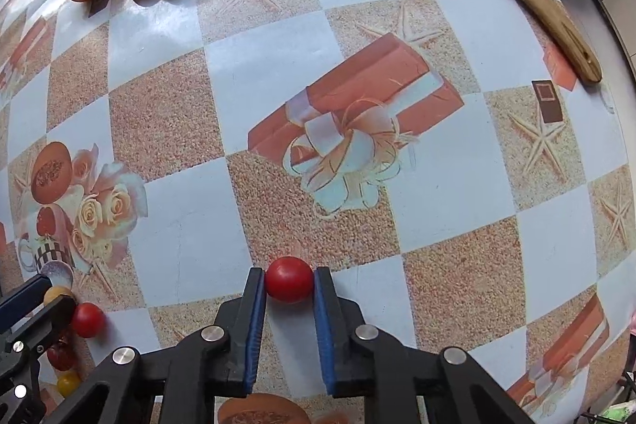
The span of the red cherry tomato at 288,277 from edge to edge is 19 millimetres.
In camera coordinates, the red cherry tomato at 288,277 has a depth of 109 millimetres.
